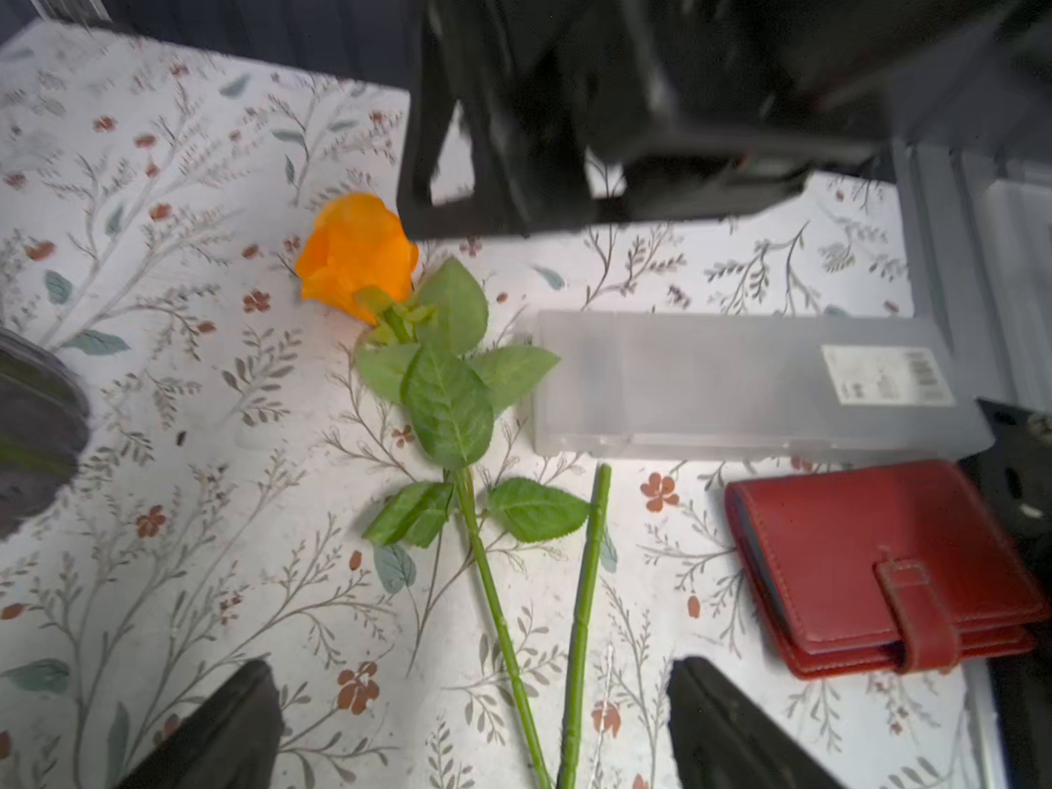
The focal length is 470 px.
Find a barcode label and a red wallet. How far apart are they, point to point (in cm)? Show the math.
Barcode label: pixel (887, 373), depth ≈ 22.5 cm
Red wallet: pixel (880, 564), depth ≈ 19.1 cm
Difference across the image ≈ 8.3 cm
Depth difference = 22.5 - 19.1 = 3.4 cm
Total distance = √(difference across the image² + depth difference²) = √(8.3² + 3.4²) = 9.0 cm
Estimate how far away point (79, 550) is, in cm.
21.9
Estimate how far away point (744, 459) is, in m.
0.230
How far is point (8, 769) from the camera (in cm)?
18.3
